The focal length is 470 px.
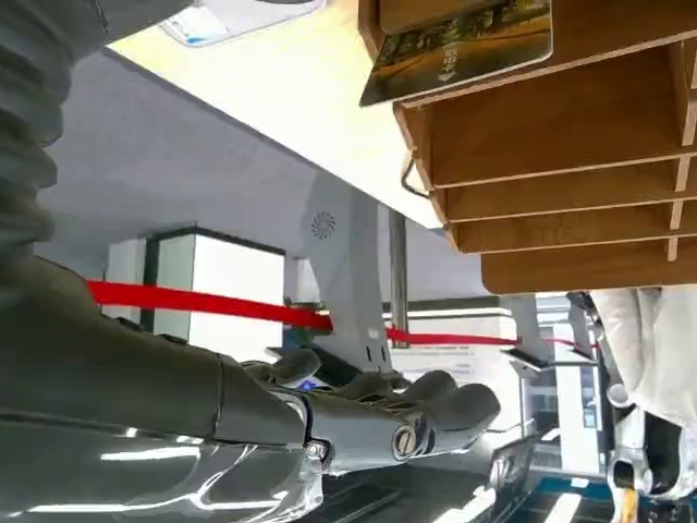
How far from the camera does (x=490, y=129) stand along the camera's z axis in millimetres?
208

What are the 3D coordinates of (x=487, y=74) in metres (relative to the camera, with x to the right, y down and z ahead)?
(0.036, -0.048, 0.120)

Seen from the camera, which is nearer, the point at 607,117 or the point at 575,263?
the point at 607,117

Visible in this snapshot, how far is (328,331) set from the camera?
59.01 inches

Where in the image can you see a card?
(454, 44)

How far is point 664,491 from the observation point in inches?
62.97

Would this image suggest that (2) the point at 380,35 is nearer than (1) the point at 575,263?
Yes

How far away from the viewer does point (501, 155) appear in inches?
7.97

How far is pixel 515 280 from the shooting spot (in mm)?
261

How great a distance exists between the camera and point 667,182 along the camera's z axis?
0.189 meters

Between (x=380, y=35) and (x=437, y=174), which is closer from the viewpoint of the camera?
(x=380, y=35)

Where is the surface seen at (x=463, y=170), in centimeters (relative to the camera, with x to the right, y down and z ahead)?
(5.2, -4.1, 20.9)

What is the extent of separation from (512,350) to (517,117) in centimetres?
315.8

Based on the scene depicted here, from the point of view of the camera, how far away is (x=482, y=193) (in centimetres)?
22.7

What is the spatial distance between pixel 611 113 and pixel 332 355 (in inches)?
52.03

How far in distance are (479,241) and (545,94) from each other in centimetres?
8.0

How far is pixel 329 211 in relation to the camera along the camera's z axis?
152.5 cm

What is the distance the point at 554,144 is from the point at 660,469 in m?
1.892
